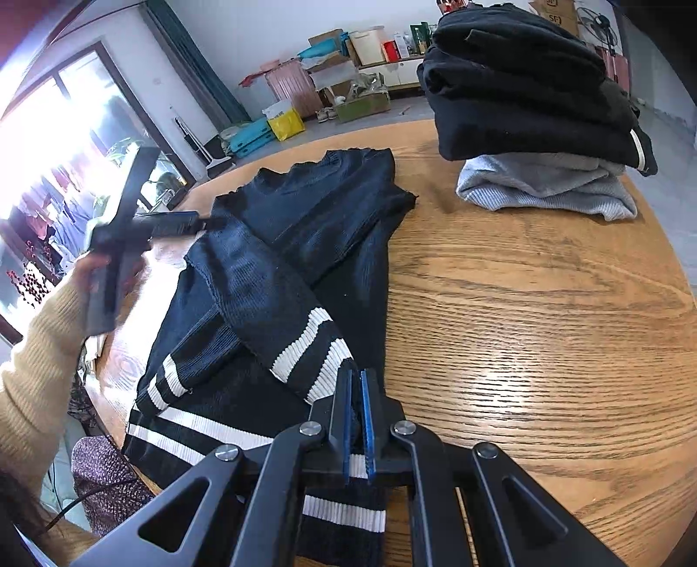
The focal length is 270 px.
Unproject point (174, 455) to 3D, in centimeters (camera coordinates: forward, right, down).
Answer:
(19.0, -17.0, 14.8)

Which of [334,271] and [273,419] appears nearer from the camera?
[273,419]

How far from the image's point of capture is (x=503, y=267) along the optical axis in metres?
0.19

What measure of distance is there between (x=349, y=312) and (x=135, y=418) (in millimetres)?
302

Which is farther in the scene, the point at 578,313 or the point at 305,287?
the point at 305,287

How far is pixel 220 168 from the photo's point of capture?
224.3 centimetres

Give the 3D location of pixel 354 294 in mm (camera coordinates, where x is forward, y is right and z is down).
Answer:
(221, 5, -8)

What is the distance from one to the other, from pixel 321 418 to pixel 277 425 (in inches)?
4.67

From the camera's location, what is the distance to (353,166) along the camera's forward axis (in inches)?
13.36

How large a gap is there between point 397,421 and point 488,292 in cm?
14.7

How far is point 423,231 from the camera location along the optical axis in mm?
246

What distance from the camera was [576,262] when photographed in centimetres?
16.7

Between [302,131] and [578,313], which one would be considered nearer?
[578,313]

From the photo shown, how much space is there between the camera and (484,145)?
19.0 centimetres

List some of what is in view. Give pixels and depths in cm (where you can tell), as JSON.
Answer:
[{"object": "navy sweater", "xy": [305, 244], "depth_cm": 27.6}, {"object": "cream sleeve", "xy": [39, 375]}, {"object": "round wooden table", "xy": [544, 327], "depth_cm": 15.5}]

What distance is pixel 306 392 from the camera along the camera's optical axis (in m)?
0.18

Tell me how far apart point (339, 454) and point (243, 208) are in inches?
16.62

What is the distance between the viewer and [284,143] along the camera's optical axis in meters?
1.97
